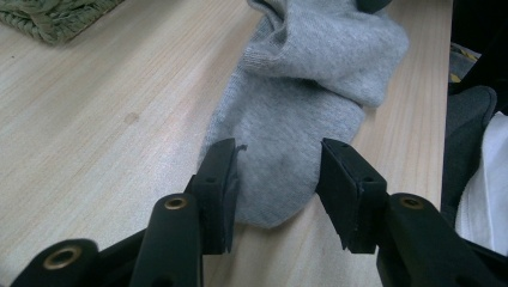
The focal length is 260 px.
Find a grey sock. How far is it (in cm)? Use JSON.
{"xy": [325, 50], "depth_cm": 9.6}
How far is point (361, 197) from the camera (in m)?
0.07
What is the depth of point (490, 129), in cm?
22.7
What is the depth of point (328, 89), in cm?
12.1
